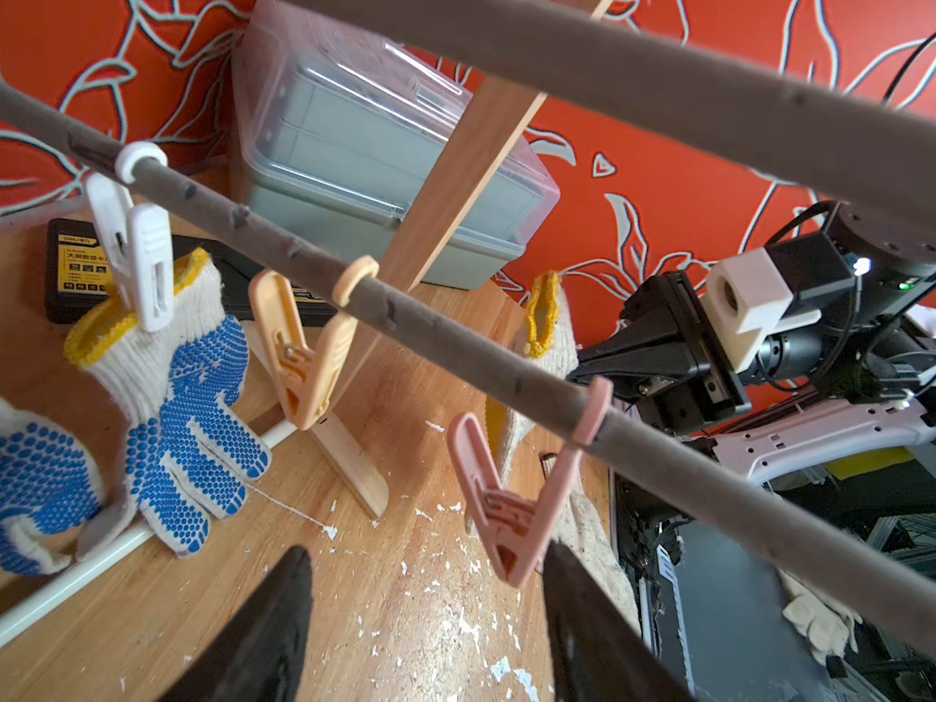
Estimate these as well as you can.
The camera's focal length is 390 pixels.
the white clip near [138, 267] vertical alignment error from the gripper's centerline, hand camera = Up by 5 centimetres
the orange clip near [302, 364] separation from fingertips = 8 centimetres
the blue-dotted glove near [185, 413] forward separation from the gripper tips along the gripper's axis = 14 centimetres
the white clip near [138, 267] ahead of fingertips along the approach axis = 7 centimetres
the white clip near [138, 267] side relative to gripper (left/right) = Left
